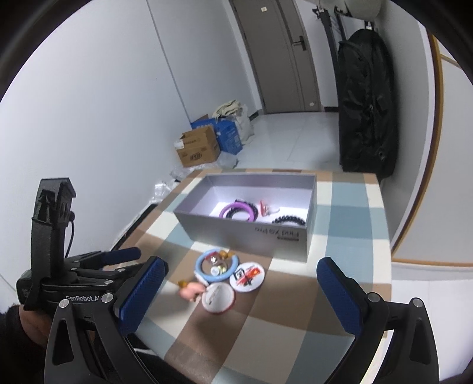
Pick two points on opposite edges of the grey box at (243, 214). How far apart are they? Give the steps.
True size: about 11.5 cm
Edge pixels: (238, 250), (251, 172)
Apparent size = sqrt((251 - 238)^2 + (250 - 172)^2) = 79 px
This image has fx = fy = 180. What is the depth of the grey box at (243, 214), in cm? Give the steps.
Distance from the camera = focal length * true size / apparent size = 180 * 11.5 / 79 = 26.2 cm
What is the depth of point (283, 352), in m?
0.13
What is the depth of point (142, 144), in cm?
101.1
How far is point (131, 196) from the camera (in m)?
1.00
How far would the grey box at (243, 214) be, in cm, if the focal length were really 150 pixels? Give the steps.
Distance from the camera = focal length * true size / apparent size = 150 * 11.5 / 79 = 21.8 cm
